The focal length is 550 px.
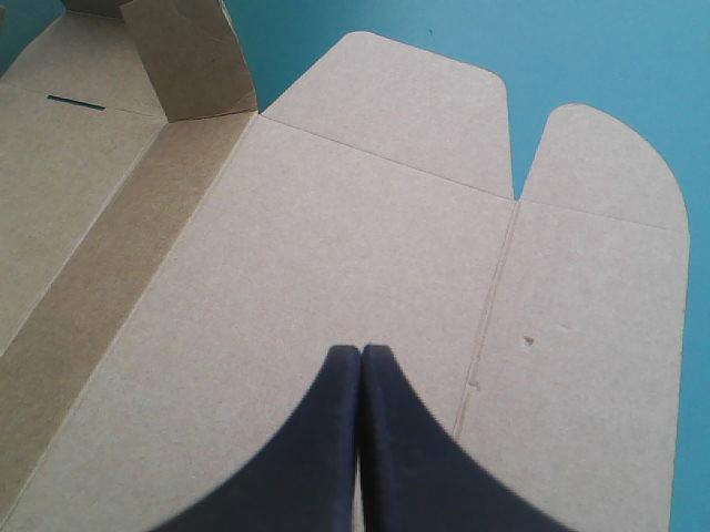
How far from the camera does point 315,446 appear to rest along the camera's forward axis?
0.260 feet

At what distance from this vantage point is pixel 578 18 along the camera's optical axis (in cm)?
44.1

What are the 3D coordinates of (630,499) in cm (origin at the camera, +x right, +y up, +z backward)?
(12.6, -11.8, -25.1)

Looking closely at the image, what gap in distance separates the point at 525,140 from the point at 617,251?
0.330 ft

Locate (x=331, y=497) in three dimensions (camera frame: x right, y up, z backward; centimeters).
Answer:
(-0.3, -3.1, -6.6)

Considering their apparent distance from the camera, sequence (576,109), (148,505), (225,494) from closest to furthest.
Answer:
(225,494), (148,505), (576,109)

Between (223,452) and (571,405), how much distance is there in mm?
171

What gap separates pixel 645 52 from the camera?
0.41 meters

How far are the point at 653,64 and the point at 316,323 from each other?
314mm

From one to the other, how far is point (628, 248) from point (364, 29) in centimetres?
27.5

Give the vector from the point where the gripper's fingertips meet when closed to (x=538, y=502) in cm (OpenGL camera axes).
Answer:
(8.2, -8.7, -12.8)

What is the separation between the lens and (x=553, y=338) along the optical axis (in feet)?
0.96

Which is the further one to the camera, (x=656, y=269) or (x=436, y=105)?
(x=436, y=105)

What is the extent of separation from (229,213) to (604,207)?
0.759ft

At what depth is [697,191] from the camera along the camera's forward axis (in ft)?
1.12

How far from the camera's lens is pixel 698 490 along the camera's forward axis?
0.26 metres

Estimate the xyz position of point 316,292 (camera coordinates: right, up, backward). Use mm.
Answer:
(-21, -29, -308)

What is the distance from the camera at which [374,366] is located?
0.347 ft

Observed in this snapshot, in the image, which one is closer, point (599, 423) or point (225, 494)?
point (225, 494)

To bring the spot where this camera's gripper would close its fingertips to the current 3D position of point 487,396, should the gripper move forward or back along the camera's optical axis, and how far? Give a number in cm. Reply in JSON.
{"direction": "forward", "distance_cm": 15.4}

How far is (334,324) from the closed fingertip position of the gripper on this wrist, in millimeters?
176

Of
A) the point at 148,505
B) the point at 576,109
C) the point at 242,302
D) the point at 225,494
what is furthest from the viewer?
the point at 576,109

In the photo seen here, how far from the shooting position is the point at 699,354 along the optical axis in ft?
0.95

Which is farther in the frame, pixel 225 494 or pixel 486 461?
pixel 486 461

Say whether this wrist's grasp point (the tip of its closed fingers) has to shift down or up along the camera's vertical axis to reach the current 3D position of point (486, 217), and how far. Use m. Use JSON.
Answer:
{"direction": "up", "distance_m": 0.046}

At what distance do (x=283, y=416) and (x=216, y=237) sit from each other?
4.57 inches

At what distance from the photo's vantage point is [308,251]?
1.059ft
